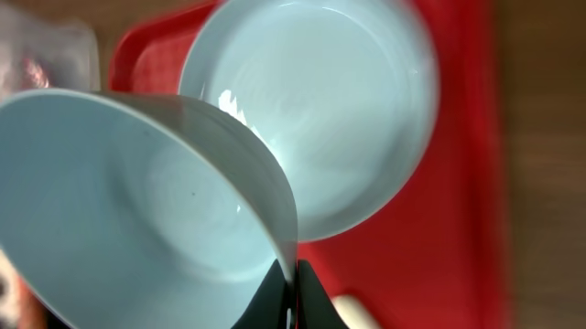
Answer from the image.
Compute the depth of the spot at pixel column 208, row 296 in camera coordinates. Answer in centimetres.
13.7
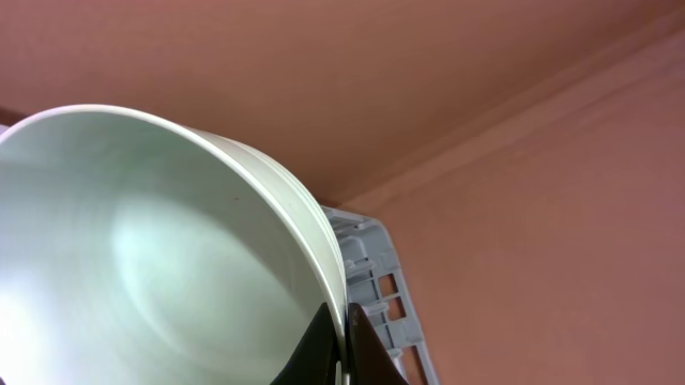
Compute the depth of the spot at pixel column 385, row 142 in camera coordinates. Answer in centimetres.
41.6
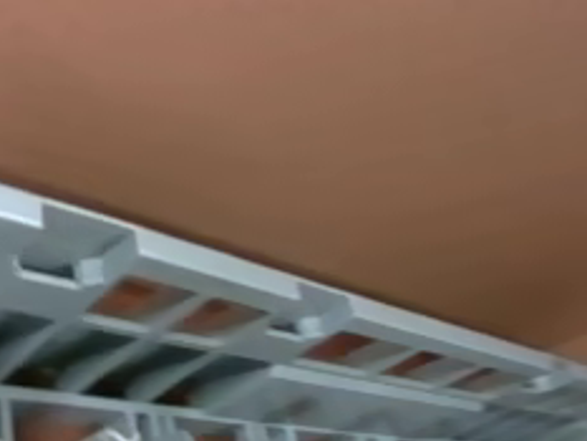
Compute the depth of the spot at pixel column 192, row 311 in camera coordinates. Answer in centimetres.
25.4
